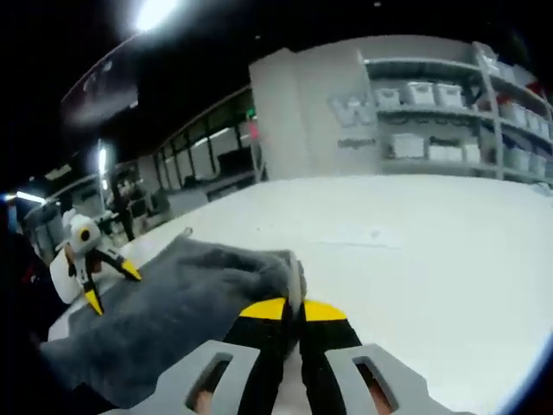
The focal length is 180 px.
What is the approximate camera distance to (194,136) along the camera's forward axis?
394.1 centimetres

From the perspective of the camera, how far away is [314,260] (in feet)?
0.79

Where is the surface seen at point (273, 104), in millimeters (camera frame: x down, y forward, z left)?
(-1596, 2302, 218)

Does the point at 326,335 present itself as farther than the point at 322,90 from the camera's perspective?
No

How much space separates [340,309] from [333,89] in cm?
263.7

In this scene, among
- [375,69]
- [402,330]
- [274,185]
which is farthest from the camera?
[375,69]

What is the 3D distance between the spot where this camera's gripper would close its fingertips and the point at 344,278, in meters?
0.09

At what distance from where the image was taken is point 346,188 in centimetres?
58.7

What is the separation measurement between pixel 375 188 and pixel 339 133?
2030 mm

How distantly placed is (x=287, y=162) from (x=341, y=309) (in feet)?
8.43

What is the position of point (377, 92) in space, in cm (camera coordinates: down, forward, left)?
(-129.0, 144.7, -93.2)

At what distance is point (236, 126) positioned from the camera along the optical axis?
343.6cm

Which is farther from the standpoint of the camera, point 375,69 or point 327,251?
point 375,69

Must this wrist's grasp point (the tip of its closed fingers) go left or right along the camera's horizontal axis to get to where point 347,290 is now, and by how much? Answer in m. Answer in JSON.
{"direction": "right", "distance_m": 0.051}

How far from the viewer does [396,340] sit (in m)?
0.10

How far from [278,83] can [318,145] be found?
1.12 m

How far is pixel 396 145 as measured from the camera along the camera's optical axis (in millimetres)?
1660

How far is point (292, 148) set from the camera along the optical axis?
8.140 ft

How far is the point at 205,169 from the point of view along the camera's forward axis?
4.16 m

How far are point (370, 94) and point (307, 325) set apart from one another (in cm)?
195.3

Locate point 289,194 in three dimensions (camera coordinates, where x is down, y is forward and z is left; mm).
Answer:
(-73, 652, -5)

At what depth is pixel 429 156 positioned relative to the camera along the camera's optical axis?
4.958 feet

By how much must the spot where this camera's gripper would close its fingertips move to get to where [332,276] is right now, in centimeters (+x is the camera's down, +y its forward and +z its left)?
(1.7, 7.6, -4.0)

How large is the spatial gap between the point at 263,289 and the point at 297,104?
8.577 ft

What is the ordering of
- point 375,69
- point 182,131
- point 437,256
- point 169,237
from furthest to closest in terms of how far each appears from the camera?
point 182,131, point 375,69, point 169,237, point 437,256

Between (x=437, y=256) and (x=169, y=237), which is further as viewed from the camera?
(x=169, y=237)

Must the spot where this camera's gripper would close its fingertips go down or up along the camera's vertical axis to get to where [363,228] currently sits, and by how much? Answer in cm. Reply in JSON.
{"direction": "up", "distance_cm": 3.1}
